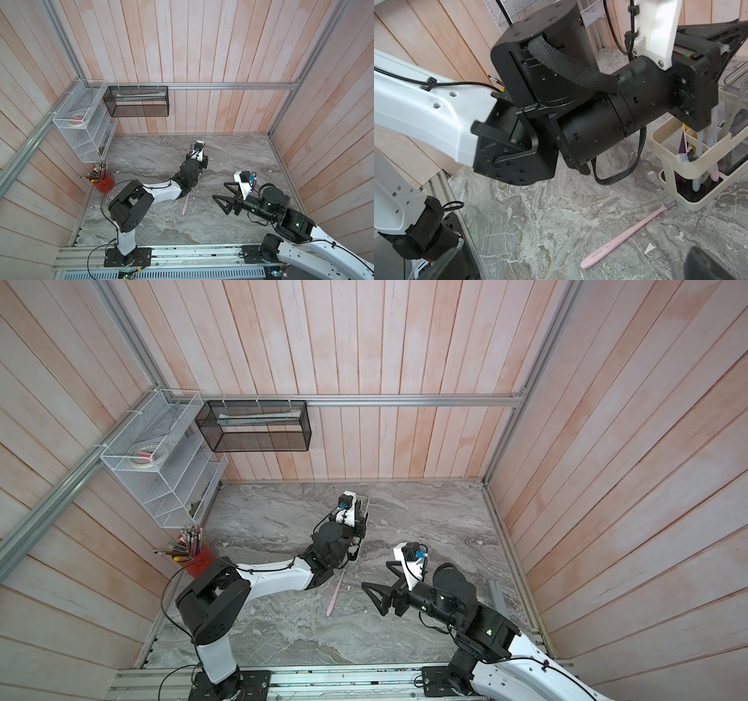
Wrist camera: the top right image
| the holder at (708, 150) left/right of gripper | right |
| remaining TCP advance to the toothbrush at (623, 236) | 20 centimeters |
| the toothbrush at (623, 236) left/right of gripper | right |
